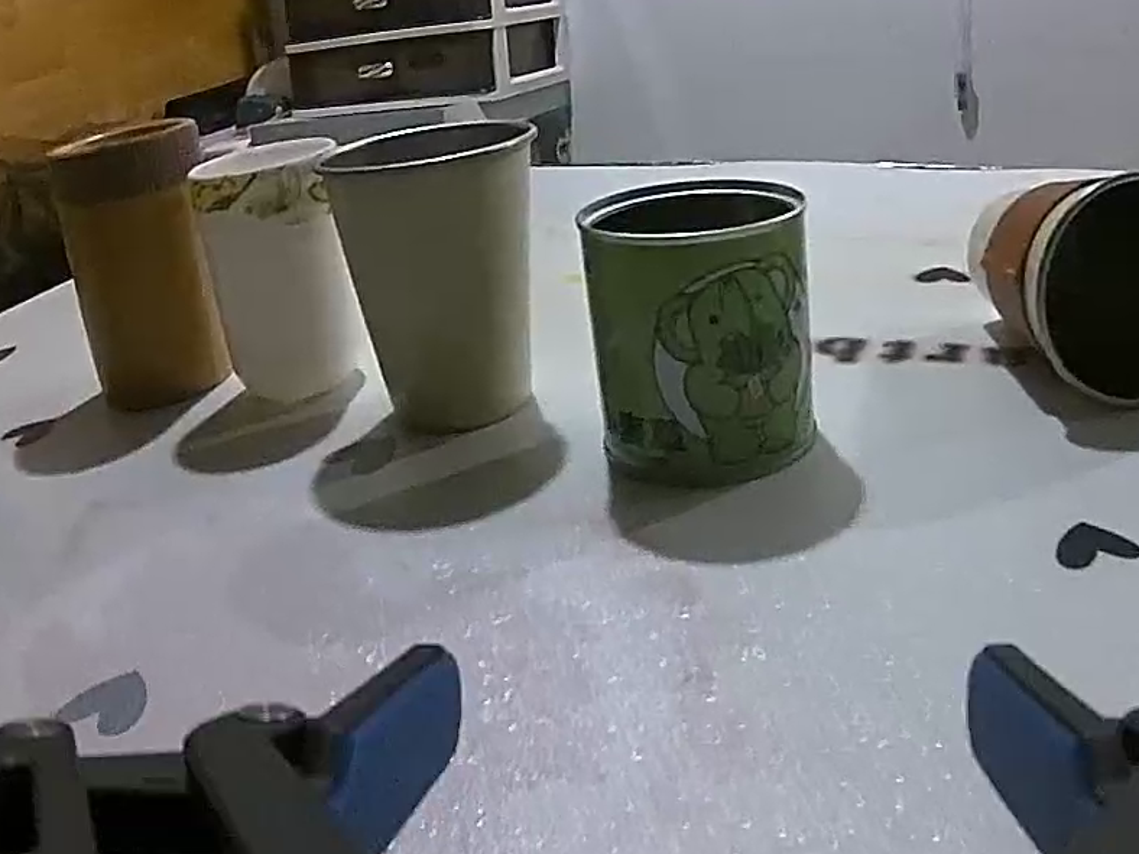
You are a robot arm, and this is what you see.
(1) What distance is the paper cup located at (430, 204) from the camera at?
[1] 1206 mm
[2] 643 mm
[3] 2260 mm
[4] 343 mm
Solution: 4
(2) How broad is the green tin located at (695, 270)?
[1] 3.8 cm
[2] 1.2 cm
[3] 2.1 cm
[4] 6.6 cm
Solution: 4
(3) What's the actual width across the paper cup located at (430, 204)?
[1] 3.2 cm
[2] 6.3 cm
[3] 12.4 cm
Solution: 2
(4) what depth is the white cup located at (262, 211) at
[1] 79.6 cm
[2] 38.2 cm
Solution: 2
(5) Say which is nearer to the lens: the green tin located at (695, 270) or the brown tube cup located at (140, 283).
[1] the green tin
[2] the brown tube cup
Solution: 1
